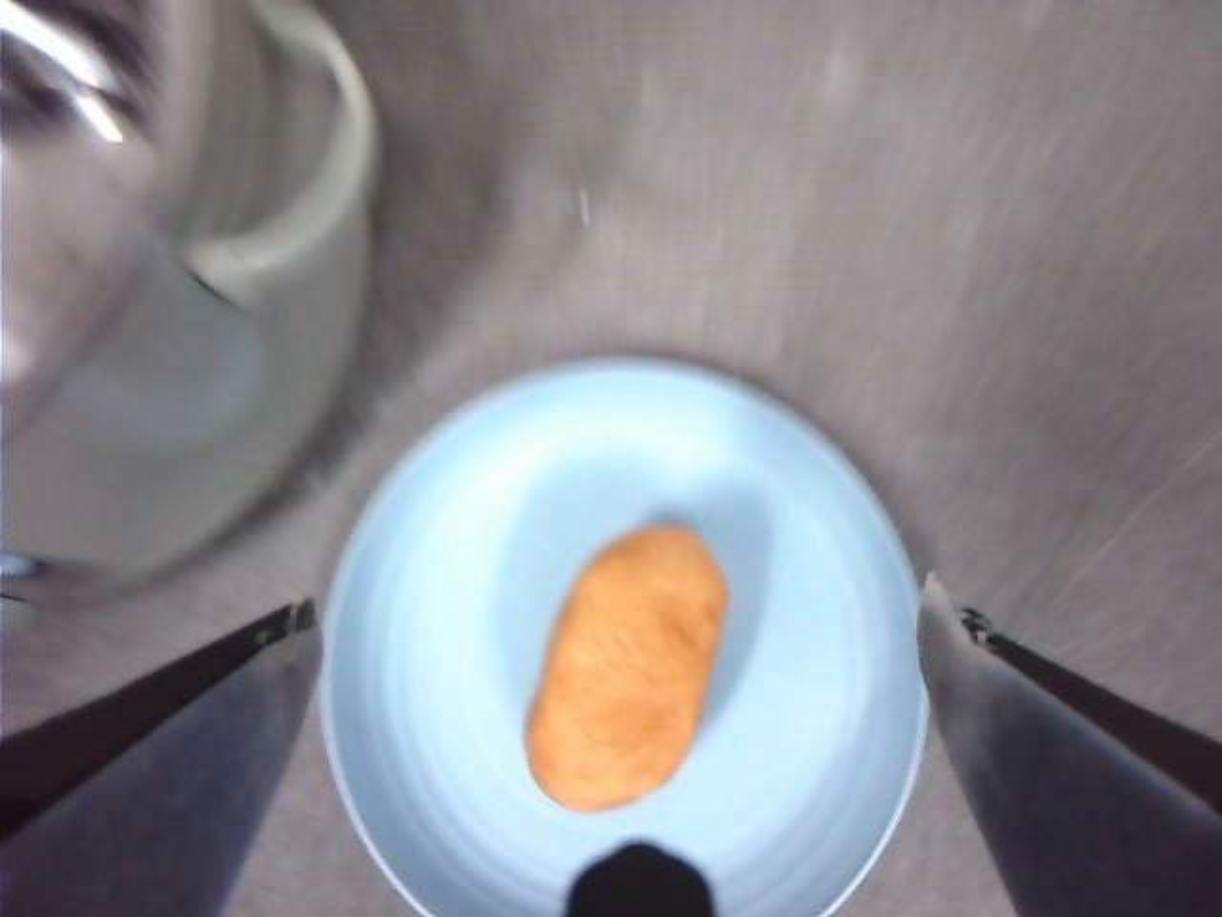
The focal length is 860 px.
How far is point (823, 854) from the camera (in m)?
0.28
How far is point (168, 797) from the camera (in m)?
0.09
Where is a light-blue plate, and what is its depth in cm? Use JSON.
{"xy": [442, 595], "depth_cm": 30.7}
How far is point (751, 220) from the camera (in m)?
0.34
